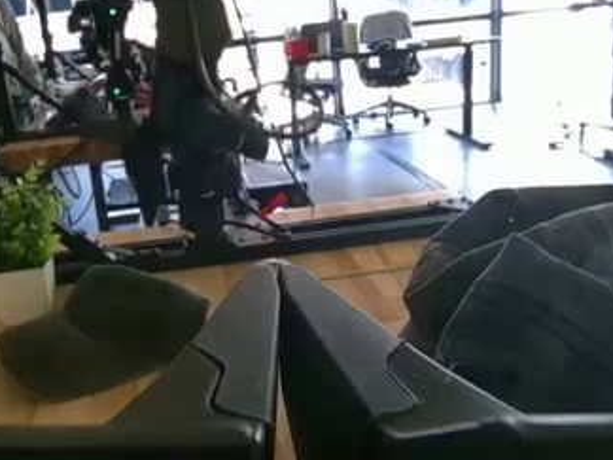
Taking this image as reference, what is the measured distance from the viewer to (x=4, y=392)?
1.756 feet

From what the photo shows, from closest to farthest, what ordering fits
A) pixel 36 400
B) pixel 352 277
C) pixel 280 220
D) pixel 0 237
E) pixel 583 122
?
pixel 36 400, pixel 0 237, pixel 352 277, pixel 280 220, pixel 583 122

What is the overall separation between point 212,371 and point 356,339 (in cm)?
2.0

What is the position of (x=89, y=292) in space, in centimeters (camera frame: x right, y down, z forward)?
(-21.0, 6.1, 57.8)

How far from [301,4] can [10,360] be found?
4047 millimetres

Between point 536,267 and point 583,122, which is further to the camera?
point 583,122

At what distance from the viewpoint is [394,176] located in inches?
140.78

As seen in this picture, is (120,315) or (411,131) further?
(411,131)

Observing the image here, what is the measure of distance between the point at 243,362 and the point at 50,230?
0.63 metres

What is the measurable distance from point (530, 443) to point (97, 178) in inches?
72.04

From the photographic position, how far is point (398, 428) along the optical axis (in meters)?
0.06

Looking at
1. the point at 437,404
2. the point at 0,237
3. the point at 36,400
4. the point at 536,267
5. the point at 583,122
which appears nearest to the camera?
the point at 437,404

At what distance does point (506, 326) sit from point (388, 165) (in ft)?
11.56

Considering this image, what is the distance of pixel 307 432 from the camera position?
0.09 meters

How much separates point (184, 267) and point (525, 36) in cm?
420.6

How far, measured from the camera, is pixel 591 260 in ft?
1.20

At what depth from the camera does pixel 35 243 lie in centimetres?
62.1

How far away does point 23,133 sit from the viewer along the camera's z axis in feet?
5.57

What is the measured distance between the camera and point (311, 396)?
3.34 inches

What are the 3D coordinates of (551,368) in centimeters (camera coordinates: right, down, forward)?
(11.5, 6.5, 31.2)

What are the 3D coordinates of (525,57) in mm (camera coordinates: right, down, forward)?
(1505, -1207, 4425)

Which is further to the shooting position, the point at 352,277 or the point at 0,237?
the point at 352,277

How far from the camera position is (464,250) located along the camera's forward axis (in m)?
0.46
